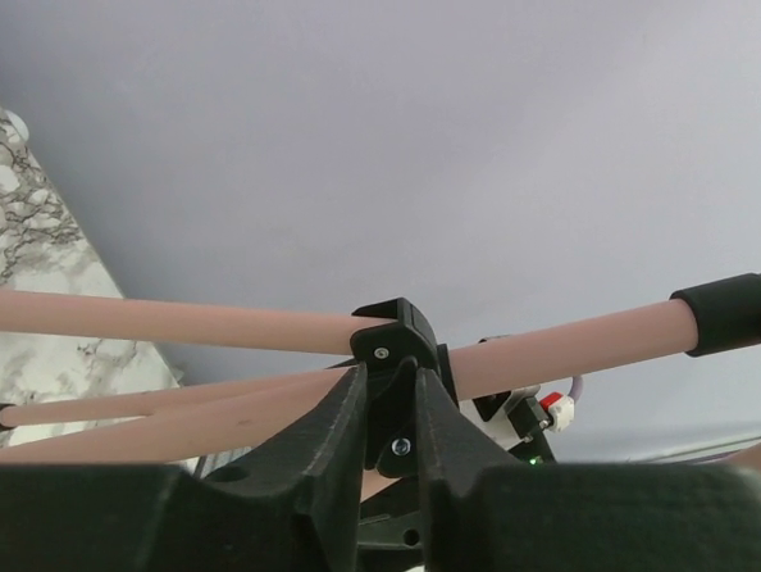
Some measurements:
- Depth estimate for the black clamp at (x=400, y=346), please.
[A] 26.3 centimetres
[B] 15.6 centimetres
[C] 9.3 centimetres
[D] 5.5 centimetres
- [B] 15.6 centimetres
